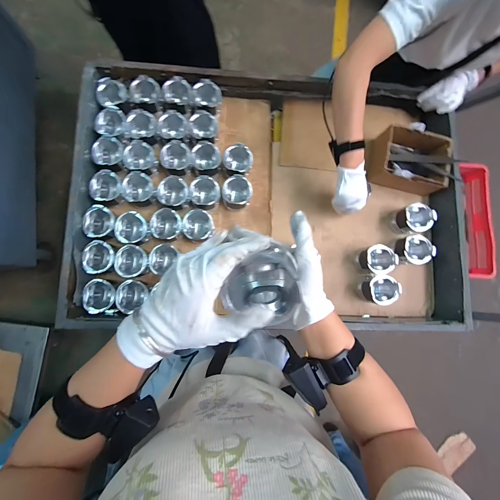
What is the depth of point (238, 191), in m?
0.723
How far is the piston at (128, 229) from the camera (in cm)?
72.6
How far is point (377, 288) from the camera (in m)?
0.731
